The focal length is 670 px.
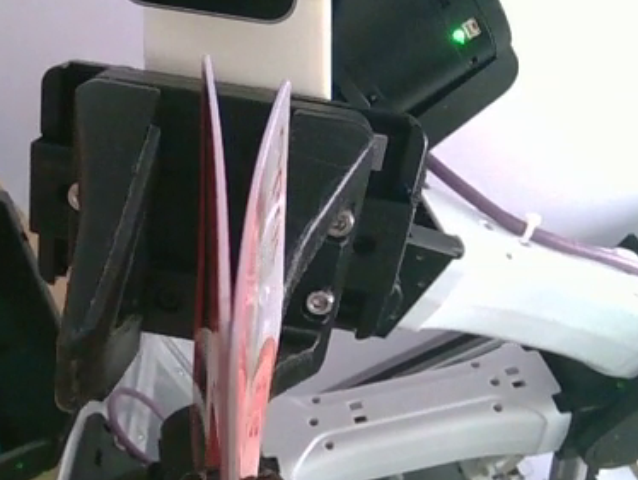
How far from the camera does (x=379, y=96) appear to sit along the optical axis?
0.24 metres

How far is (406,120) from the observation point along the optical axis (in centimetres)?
18.1

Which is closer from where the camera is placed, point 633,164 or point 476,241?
point 476,241

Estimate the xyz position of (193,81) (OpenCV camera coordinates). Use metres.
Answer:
(-0.031, -0.039, 0.165)

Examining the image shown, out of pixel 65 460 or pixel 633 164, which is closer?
pixel 65 460

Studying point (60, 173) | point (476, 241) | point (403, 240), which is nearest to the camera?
point (60, 173)

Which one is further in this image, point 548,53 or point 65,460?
point 548,53

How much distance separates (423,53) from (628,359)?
25.1 cm

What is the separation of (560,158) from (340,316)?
55.9 cm

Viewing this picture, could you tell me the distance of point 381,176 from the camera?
182 mm

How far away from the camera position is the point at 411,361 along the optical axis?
0.80 m

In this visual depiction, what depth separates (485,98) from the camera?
25.8cm

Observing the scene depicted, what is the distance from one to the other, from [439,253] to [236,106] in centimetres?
16.2

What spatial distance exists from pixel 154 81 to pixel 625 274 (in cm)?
31.7

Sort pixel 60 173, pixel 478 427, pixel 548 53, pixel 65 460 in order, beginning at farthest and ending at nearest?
pixel 548 53, pixel 65 460, pixel 478 427, pixel 60 173

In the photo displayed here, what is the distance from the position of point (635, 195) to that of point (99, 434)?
1.879 feet

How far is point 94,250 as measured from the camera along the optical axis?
0.12m

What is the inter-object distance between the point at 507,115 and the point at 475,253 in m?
0.37

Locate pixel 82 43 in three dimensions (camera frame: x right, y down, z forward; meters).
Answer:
(-0.207, -0.173, 0.574)

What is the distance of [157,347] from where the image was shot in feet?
2.34

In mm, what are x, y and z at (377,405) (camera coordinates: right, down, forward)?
(37, 108, 439)

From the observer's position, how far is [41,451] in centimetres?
38.4

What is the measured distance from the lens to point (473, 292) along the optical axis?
0.33m
